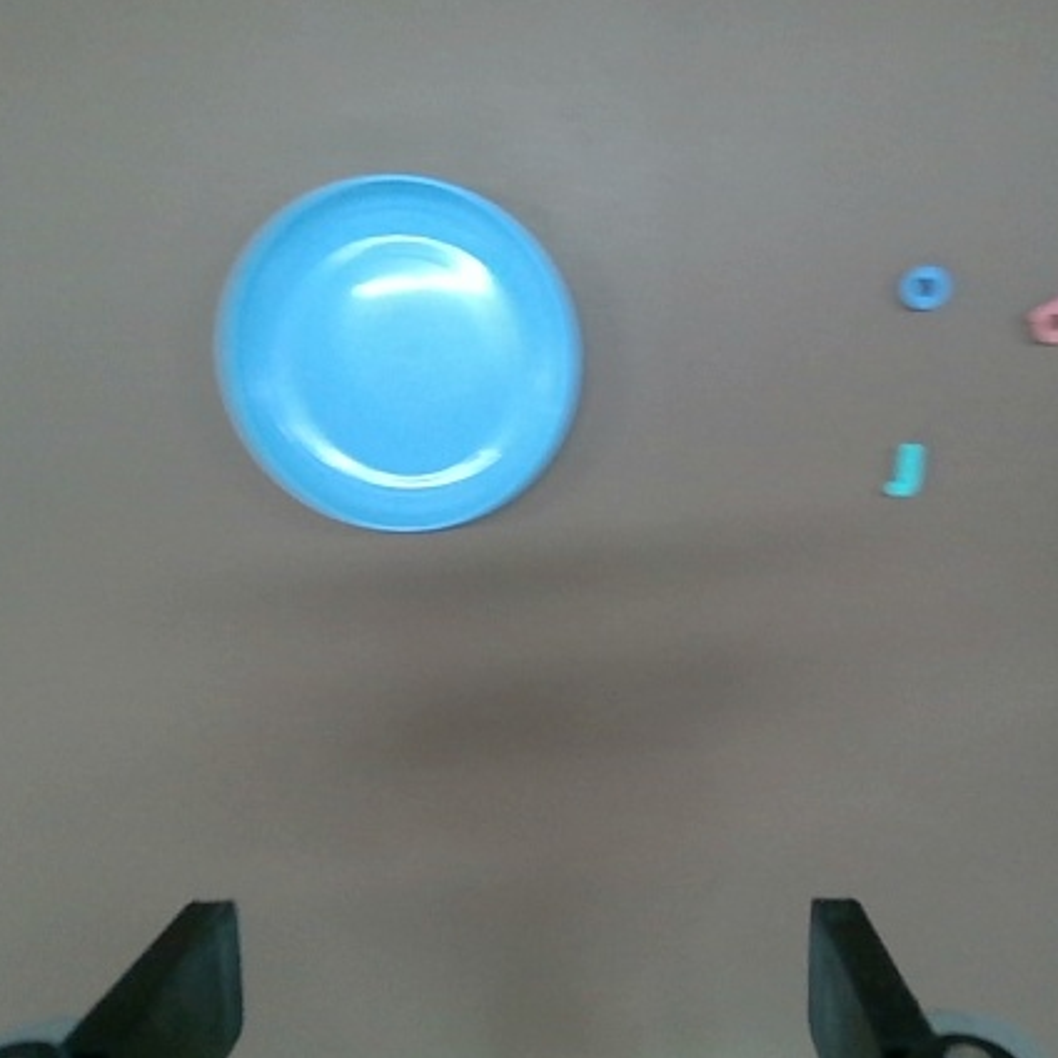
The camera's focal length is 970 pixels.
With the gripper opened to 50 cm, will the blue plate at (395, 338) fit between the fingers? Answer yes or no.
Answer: Yes.
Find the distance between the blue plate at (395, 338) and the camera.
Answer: 557 mm.
